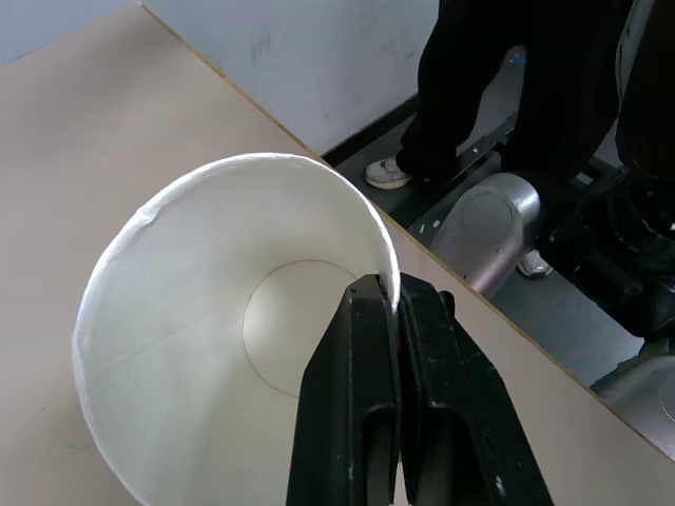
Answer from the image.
> Compare the depth of the point at 271,367 and the point at 475,231. Which is farther?
The point at 475,231.
> How far does the point at 424,59 lie from the point of view of this shot in m?
About 0.884 m.
> Where along the depth axis is the point at 444,366, counting from the camera in m?
About 0.064 m.
> How far is the point at 502,276 from me, looking through this camera in m?
About 0.410 m.
> Is the point at 673,330 set back farther from the camera than the point at 272,236? Return a boolean.
True
